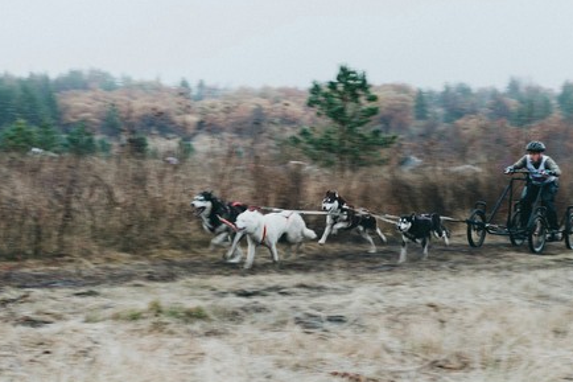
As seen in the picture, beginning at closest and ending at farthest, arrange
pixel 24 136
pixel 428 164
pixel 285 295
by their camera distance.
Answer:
pixel 285 295 < pixel 428 164 < pixel 24 136

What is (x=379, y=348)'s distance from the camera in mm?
5388

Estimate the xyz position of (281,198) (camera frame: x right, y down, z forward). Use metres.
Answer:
(-0.08, 0.14, 12.98)

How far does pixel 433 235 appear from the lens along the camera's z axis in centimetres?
1104

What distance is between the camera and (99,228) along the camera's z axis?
10802 mm

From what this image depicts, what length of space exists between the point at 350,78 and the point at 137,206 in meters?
8.82

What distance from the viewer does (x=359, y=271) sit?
9.76 m

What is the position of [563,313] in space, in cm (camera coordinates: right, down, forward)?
(243, 108, 656)

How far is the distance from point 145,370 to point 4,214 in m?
6.38

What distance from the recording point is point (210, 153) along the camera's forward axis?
13.2 meters

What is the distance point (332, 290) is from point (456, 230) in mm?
6596

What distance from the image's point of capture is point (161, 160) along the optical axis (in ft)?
41.1

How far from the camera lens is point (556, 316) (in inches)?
254

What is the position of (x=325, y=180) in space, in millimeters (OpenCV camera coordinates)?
(718, -195, 13759)

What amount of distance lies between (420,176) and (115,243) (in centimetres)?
673

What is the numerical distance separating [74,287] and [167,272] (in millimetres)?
1382

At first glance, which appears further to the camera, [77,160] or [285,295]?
[77,160]

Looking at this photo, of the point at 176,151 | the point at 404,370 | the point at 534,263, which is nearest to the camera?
the point at 404,370

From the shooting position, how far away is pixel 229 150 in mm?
13014

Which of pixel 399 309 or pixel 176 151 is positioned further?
pixel 176 151

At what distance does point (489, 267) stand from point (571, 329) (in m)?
4.13

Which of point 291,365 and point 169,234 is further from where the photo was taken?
point 169,234

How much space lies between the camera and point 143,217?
11.2m
